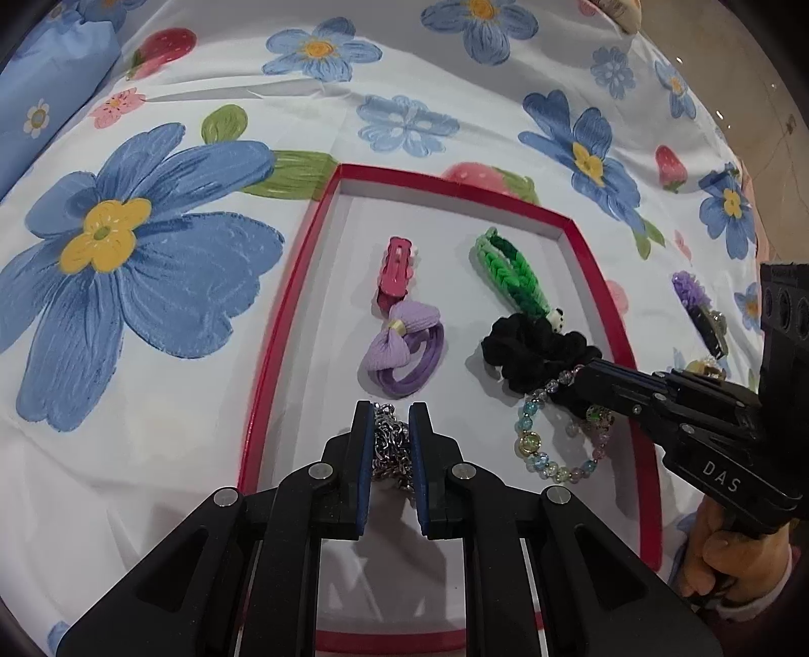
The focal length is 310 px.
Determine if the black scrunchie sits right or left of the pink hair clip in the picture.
right
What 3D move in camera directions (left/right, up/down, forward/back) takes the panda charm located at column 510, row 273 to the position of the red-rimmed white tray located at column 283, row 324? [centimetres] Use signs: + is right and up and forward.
-13.1, -3.6, -5.6
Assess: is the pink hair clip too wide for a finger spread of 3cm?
no
